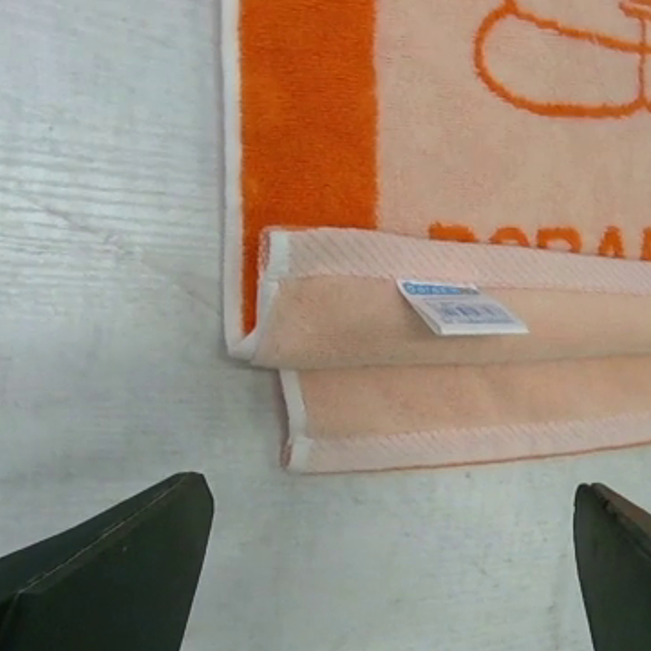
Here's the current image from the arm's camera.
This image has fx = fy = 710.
> how far is the small white label near column 463, row 308 in front of gripper along the direction its pointing
(Unit: inches) Digits only.
4
> Does aligning the hand with the small white label near column 463, row 308 involve moving right? (Y/N)
Y
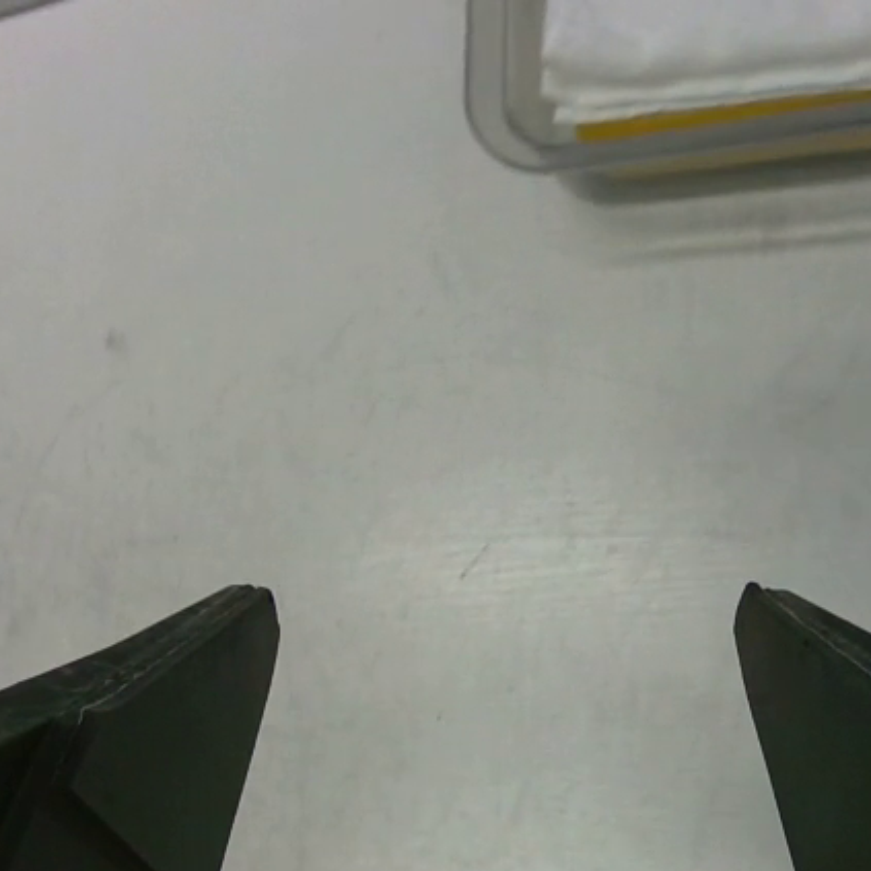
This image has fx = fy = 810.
> how far is the yellow-edged towel near column 742, row 54 in front of gripper along the direction its pointing
(Unit: inches) Digits only.
11
> Does aligning the hand with the yellow-edged towel near column 742, row 54 involve moving right? (Y/N)
Y
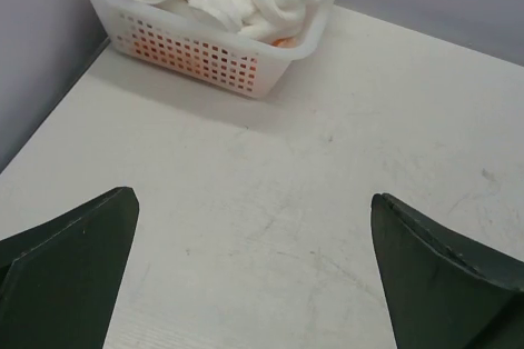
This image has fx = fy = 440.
> how far is the basket near column 191, row 57 in front of gripper along the direction its pointing
(Unit: inches) Digits only.
11
> Does aligning the hand with the basket near column 191, row 57 involve moving right? (Y/N)
N
